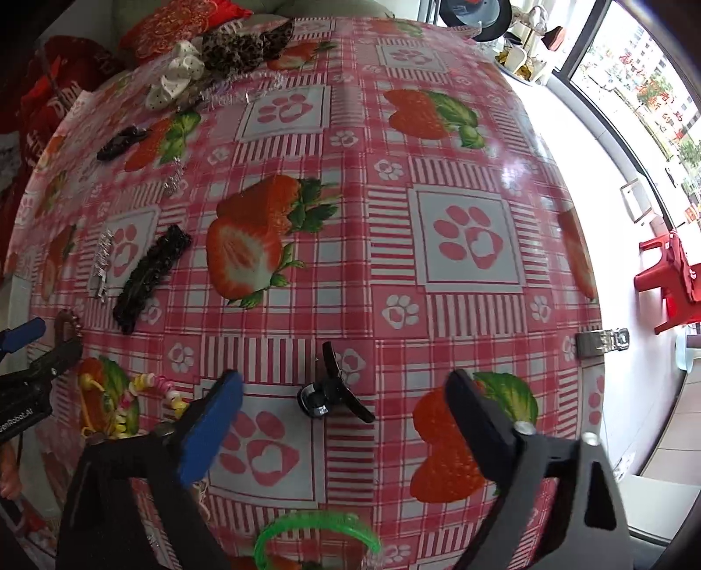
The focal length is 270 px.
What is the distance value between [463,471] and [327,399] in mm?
91

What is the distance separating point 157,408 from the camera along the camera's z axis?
5.09 inches

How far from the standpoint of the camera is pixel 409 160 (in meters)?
0.17

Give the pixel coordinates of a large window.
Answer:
(644,83)

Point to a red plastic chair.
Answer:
(673, 280)

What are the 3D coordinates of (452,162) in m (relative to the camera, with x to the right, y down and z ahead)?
(0.079, -0.099, 0.166)

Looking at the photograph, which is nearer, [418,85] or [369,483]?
[369,483]

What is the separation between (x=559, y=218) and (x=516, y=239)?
0.06m

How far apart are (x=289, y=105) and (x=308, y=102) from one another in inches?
0.62

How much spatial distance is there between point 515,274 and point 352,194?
116 mm

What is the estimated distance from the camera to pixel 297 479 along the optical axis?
0.12 meters

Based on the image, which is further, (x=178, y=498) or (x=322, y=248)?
(x=322, y=248)

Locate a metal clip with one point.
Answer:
(603, 342)

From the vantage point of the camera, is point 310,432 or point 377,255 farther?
point 377,255

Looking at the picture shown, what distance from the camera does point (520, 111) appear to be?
7.36 inches

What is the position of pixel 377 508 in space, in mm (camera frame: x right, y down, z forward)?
(19, 116, 115)

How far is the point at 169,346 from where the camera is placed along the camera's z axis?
0.14m

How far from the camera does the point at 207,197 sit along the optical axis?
6.37 inches

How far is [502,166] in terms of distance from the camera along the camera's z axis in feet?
0.55

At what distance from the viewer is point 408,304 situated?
0.14 meters
